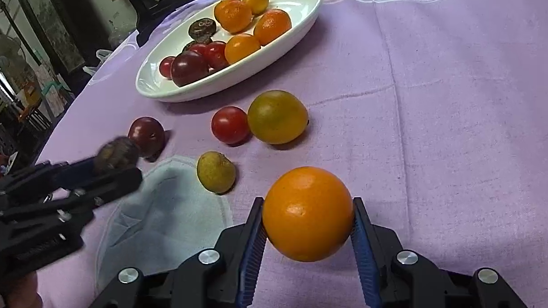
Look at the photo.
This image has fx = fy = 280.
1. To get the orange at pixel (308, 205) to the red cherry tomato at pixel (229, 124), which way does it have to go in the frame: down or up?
up
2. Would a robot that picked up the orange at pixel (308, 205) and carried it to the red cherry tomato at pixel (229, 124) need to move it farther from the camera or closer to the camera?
farther
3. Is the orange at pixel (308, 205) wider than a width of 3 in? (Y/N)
N
